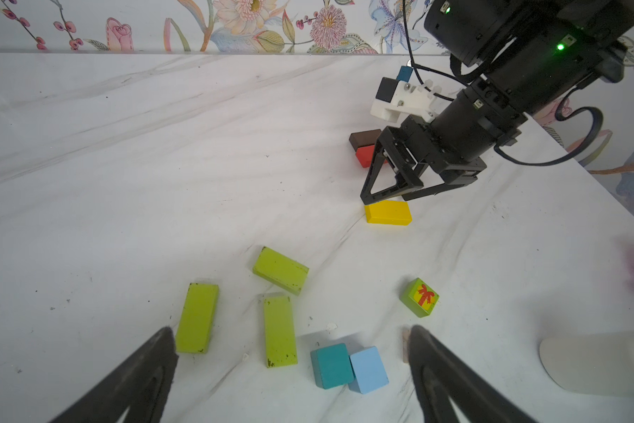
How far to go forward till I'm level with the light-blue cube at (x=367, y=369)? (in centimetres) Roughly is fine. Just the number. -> 7
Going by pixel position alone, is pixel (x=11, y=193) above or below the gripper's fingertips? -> above
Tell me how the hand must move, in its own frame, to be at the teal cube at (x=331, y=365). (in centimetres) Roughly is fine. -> 4 right, then 13 down, then 7 forward
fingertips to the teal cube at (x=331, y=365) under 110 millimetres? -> no
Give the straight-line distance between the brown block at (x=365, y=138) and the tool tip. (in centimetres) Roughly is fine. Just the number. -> 37
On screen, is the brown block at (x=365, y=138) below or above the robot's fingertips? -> above
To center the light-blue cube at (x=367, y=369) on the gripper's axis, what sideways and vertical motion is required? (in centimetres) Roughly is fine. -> 7 right, then 14 down
